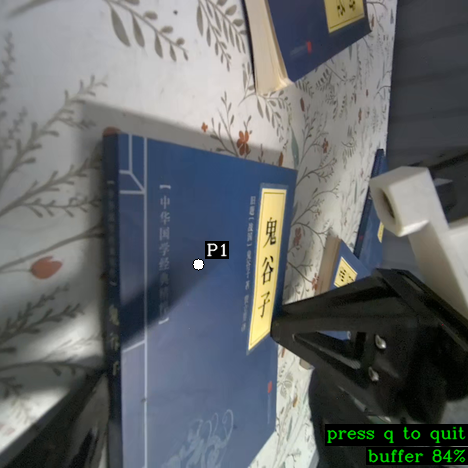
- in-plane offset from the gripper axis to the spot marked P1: left: 0.00 m, up: 0.03 m
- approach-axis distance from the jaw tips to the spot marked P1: 0.03 m
